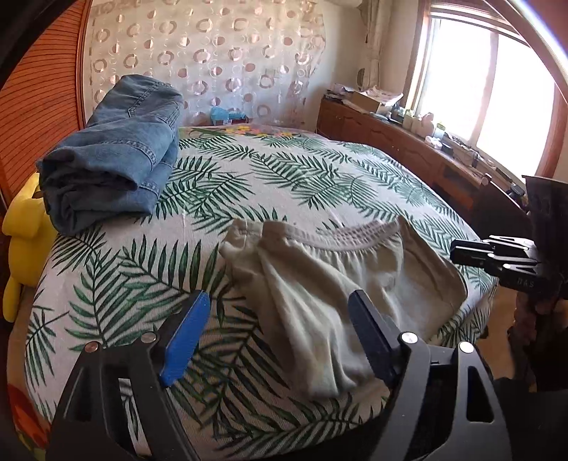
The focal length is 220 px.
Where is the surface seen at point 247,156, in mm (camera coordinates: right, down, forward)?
(-50, -133, 338)

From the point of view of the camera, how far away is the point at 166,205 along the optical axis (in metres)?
0.224

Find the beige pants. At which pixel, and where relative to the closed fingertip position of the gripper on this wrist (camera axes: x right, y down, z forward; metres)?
(329,284), offset (0.033, -0.005, 0.006)

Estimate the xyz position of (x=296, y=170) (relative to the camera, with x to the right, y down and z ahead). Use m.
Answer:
(0.028, -0.103, 0.324)

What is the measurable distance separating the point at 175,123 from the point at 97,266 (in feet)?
0.681

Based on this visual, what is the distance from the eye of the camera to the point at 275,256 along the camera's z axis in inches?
5.84

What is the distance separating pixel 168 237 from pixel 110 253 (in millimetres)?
63

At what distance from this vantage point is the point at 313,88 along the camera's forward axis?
1824mm

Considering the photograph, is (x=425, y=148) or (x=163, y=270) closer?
(x=163, y=270)

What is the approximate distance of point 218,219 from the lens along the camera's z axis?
0.219 metres

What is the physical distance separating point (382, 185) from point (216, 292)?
328mm

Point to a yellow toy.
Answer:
(20, 226)

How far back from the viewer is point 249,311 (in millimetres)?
154

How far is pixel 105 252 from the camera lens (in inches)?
6.40

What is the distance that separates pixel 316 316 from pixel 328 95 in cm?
235.1

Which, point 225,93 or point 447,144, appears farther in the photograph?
point 225,93

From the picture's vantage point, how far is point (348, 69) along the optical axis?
1746mm

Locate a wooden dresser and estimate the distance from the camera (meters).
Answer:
[408, 142], 1.219 meters

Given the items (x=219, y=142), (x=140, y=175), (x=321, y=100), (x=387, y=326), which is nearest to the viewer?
(x=387, y=326)

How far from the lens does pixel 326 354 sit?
0.104 m
